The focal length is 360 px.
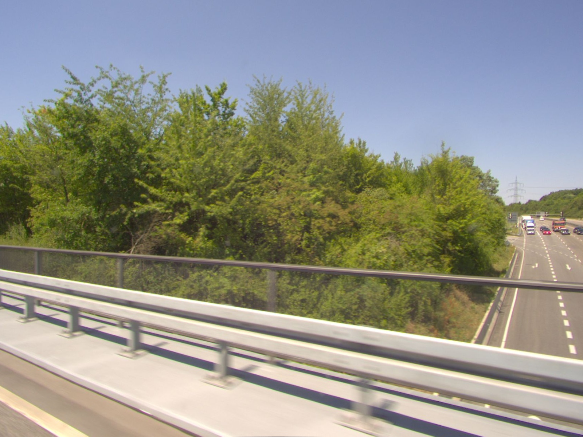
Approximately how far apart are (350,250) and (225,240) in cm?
723

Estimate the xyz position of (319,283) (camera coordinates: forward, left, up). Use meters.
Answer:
(18.23, -1.39, -3.20)

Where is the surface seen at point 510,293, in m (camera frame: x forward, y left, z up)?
(36.65, -21.87, -7.26)

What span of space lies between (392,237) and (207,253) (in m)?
13.1

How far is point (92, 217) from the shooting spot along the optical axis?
17331 millimetres

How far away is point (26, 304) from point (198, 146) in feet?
32.4

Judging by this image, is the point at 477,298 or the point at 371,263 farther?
the point at 477,298

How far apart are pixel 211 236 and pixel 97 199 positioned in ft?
20.2

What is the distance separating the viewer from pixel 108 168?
1592 centimetres

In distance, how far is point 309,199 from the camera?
19882 mm

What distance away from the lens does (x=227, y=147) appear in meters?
15.6

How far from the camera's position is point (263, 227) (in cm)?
1888

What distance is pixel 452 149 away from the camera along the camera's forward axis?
28.4 m

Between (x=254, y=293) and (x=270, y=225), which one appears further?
(x=270, y=225)

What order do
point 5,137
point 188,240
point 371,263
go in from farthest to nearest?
point 5,137, point 371,263, point 188,240

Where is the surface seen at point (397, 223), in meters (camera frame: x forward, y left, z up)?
(24.19, -7.07, -0.35)

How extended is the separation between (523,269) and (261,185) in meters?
45.6

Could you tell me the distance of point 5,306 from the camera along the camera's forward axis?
602cm

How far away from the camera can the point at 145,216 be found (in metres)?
17.5

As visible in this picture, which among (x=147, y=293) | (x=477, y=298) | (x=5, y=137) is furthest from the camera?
(x=477, y=298)

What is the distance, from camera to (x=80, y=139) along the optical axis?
52.9 ft

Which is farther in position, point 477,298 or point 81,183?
point 477,298

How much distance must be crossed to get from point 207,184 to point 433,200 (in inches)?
826
